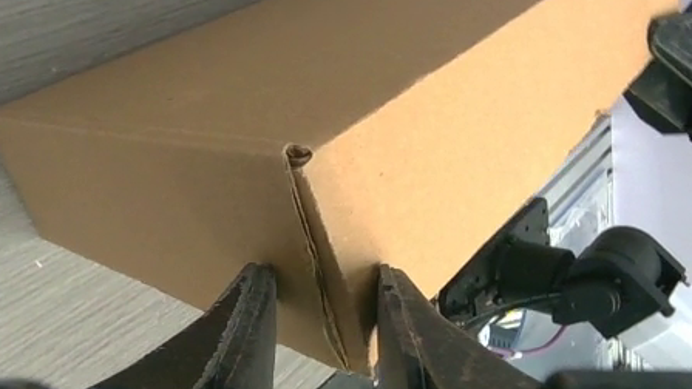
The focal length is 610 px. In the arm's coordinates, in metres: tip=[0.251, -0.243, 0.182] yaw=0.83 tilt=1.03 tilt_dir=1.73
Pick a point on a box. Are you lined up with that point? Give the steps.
Box: pixel (360, 121)
Going straight down, the gripper lands at: (322, 276)
Error right in the picture ≈ -0.001 m
Error up in the picture ≈ 0.038 m
Picture right, in the arm's axes = (cos(yaw), sin(yaw)) = (cos(0.83), sin(0.83)) = (0.675, 0.738)
Picture up, in the arm's axes = (-sin(yaw), cos(yaw)) = (-0.738, 0.675)
Move = error right × picture right + error up × picture up = -0.001 × (0.675, 0.738) + 0.038 × (-0.738, 0.675) = (-0.029, 0.025) m
New position = tip + move = (0.251, -0.243) + (-0.029, 0.025) = (0.222, -0.218) m
Distance to move = √((-0.029)² + 0.025²) = 0.038 m
Lined up (within 0.02 m)? 0.038 ≥ 0.02, so no
